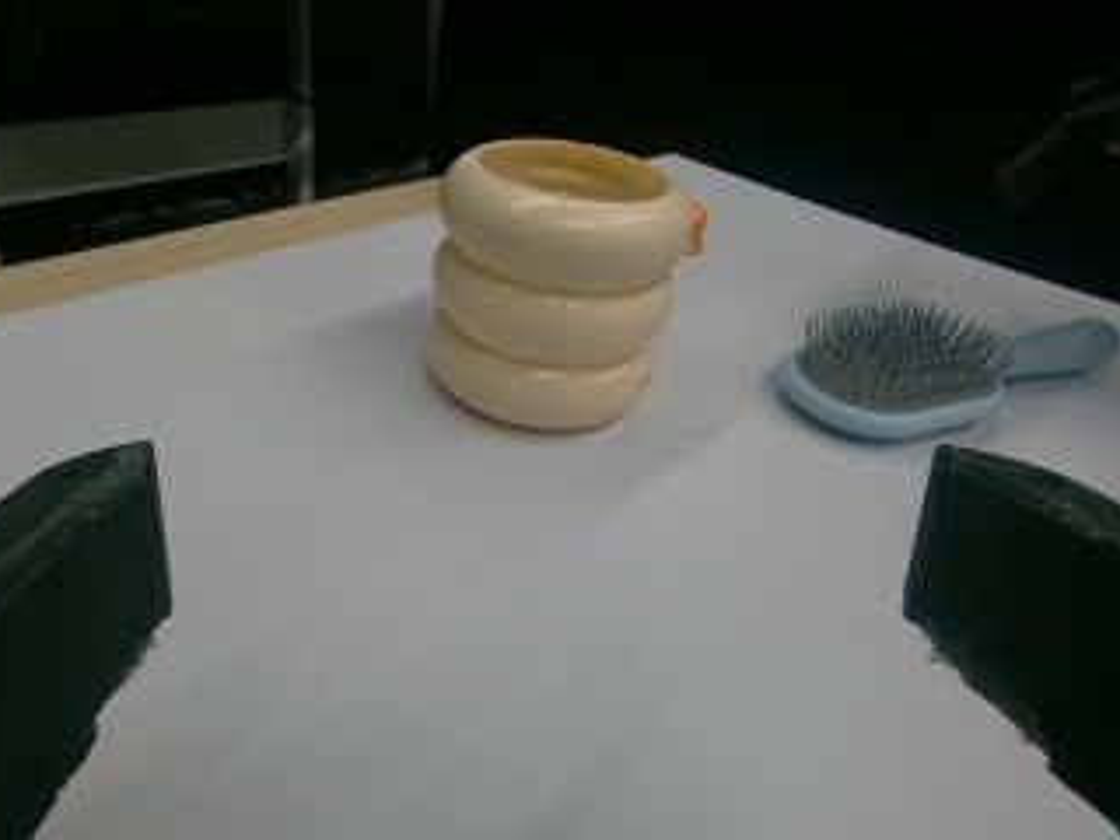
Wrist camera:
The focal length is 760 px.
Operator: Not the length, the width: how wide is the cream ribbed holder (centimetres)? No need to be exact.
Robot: About 10 centimeters
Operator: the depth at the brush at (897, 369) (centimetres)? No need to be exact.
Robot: About 36 centimeters
